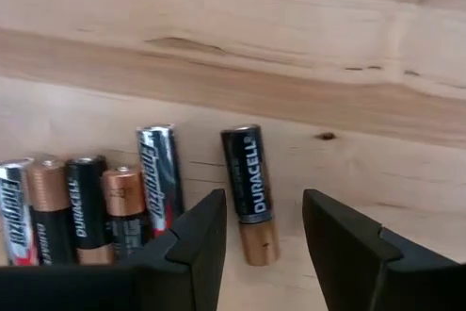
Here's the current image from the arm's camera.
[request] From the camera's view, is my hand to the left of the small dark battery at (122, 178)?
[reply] no
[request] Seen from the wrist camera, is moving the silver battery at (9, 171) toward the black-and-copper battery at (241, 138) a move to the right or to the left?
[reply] right
